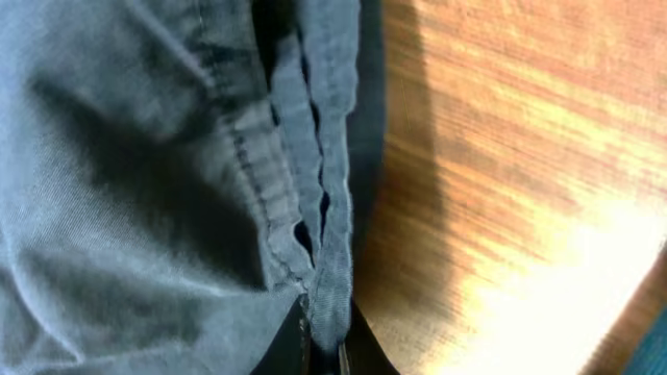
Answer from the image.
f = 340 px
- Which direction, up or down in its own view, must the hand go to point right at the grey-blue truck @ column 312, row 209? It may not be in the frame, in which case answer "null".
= null
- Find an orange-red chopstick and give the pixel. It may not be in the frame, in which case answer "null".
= null
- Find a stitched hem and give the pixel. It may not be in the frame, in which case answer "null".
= column 331, row 240
